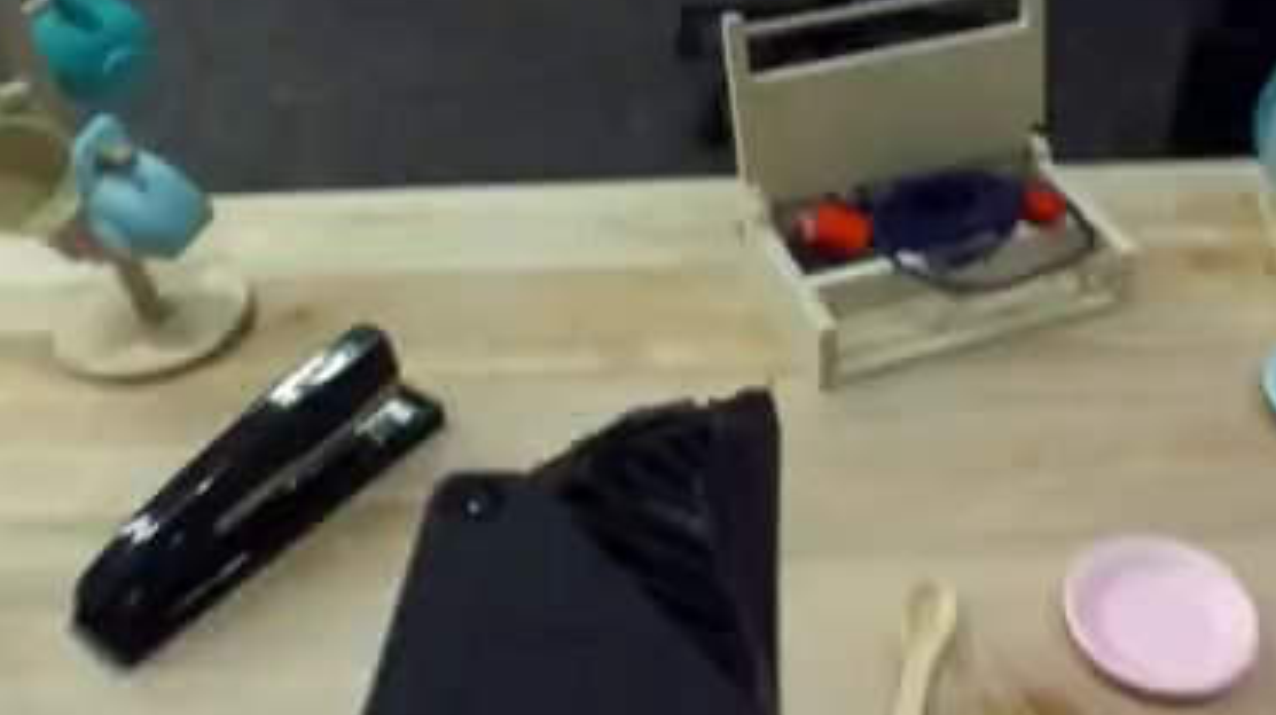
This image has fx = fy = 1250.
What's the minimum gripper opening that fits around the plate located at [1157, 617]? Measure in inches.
about 3.1 inches
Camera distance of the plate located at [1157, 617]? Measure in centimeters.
about 52.7 centimeters
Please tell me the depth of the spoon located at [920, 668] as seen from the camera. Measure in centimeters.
about 51.3 centimeters
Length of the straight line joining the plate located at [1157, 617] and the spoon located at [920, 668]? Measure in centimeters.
about 10.4 centimeters
